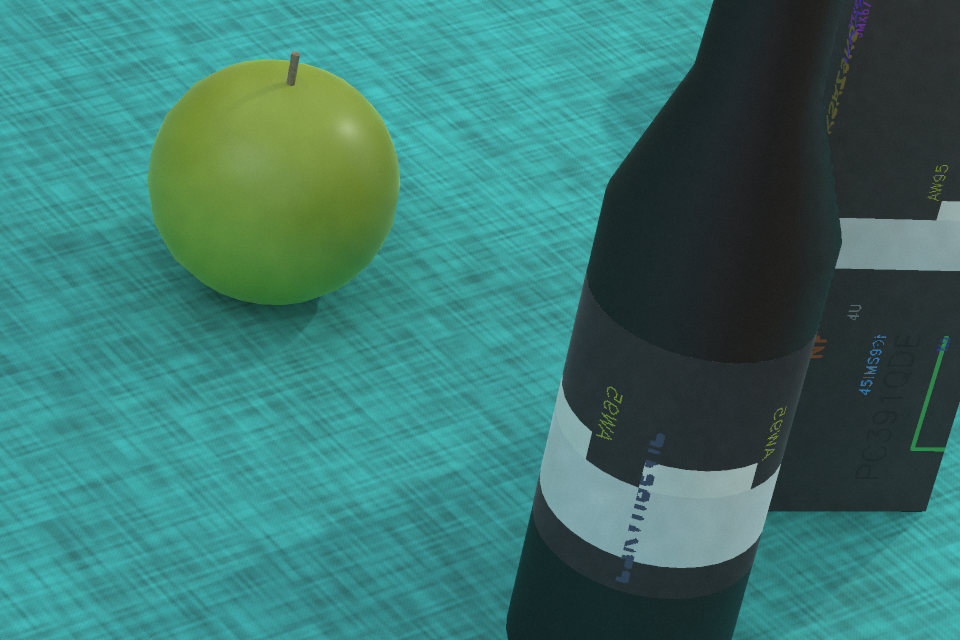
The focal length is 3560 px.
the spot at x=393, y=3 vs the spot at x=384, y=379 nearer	spot at x=384, y=379
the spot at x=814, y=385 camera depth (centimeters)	99.3
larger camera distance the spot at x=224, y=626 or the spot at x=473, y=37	spot at x=473, y=37
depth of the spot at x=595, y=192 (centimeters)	114.3
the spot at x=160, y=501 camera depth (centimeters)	97.3
